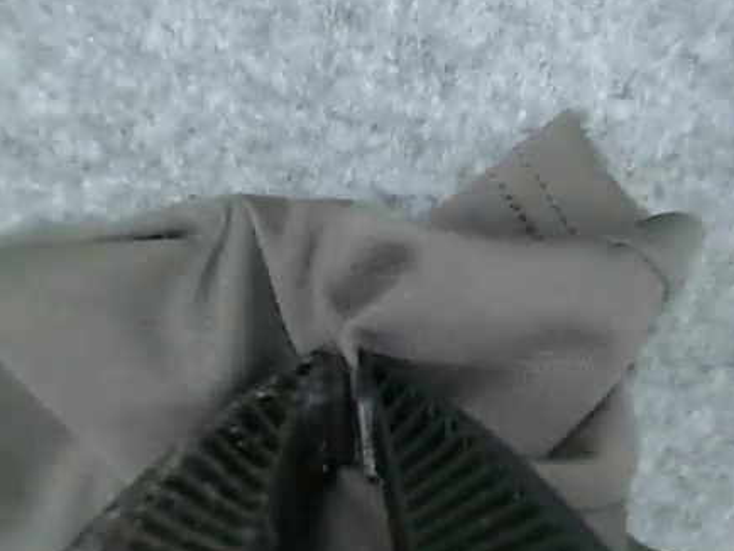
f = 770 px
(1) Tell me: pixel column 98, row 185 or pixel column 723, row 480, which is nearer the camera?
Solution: pixel column 98, row 185
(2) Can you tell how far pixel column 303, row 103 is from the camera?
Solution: approximately 141 mm
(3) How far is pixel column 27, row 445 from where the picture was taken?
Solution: approximately 128 mm
